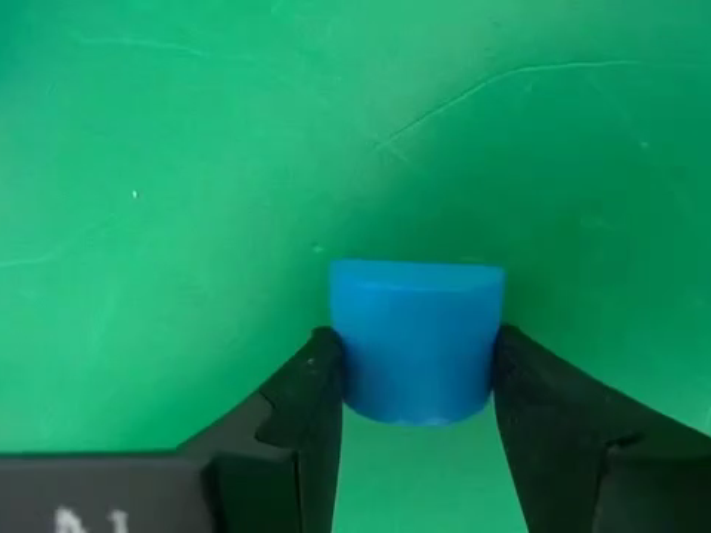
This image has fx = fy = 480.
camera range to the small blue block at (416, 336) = 4 in
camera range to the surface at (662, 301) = 4 in
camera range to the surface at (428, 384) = 4 in
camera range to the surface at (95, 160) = 4 in
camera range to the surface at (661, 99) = 3 in
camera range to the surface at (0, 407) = 5 in
